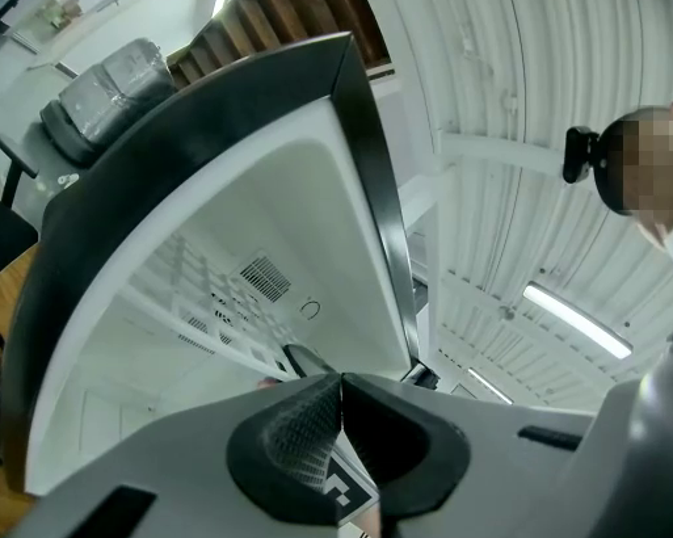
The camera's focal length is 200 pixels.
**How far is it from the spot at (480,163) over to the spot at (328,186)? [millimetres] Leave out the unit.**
2017

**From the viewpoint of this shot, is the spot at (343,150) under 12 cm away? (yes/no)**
yes

